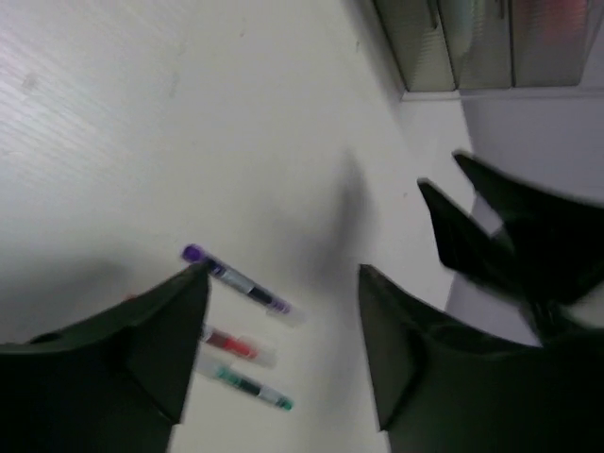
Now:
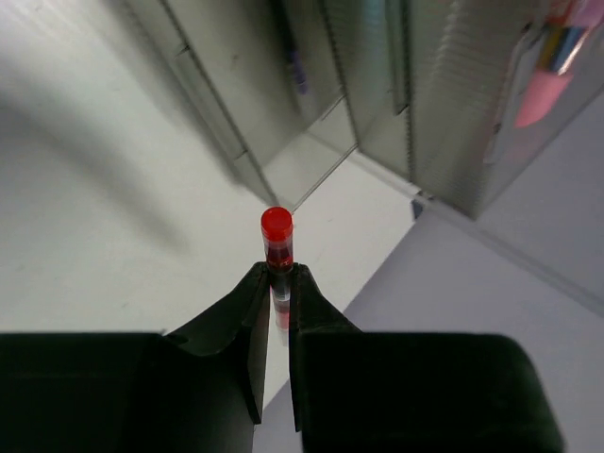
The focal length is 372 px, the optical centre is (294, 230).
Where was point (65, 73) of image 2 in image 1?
[289, 59]
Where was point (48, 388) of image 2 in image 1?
on the gripper
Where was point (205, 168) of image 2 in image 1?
[354, 134]
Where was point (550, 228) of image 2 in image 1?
out of view
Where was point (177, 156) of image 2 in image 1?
[340, 123]
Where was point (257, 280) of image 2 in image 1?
on the gripper
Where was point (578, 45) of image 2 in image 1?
out of view
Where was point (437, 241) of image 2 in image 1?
hidden
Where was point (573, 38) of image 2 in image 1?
out of view
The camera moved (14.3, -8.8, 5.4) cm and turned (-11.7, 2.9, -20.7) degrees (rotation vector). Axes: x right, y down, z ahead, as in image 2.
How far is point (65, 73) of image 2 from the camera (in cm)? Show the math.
In image 1: (289, 59)
Lens distortion: small
Without the rotation = (289, 59) rotated by (11.7, -2.9, 20.7) degrees = (352, -34)
Parallax in x = 352 - 65 = 287 px
Pixels from centre = 352 - 294 = 58 px
Depth = (focal length × move right - pixels from centre × move ahead) / parallax = (372 × 14.3 - 58 × 5.4) / 287 = (5319.6 - 313.2) / 287 = 5006.4 / 287 = 17.4 cm
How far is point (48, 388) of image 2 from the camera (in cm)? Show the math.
In image 1: it moves with the camera, so can't triangulate
Depth ≈ 3.1 cm
